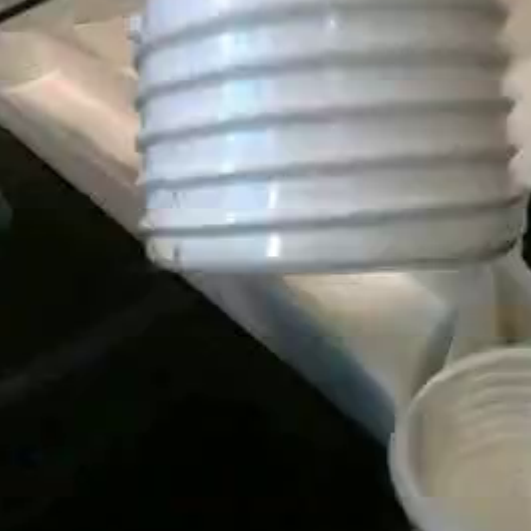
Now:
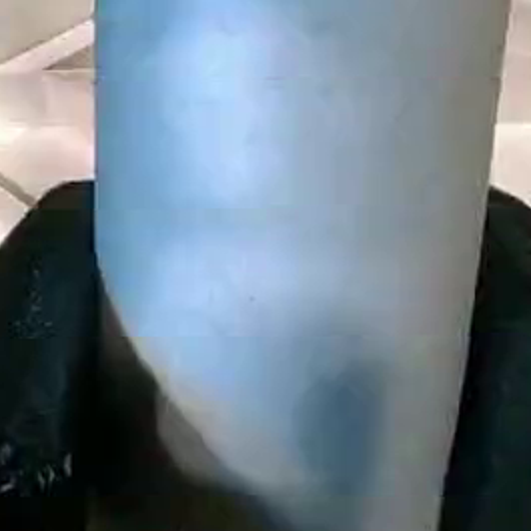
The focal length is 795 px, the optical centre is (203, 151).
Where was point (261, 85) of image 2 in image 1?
out of view
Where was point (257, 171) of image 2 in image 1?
out of view
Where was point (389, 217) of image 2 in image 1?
out of view
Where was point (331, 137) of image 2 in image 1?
out of view
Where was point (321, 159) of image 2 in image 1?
out of view
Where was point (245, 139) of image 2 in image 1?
out of view
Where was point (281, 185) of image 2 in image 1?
out of view
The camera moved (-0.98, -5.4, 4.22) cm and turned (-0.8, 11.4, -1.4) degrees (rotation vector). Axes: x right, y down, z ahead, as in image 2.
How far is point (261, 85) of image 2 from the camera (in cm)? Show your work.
Match in image 1: out of view, so can't triangulate
Estimated depth ≈ 6.6 cm
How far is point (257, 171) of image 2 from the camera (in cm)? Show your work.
Match in image 1: out of view, so can't triangulate
Estimated depth ≈ 6.8 cm
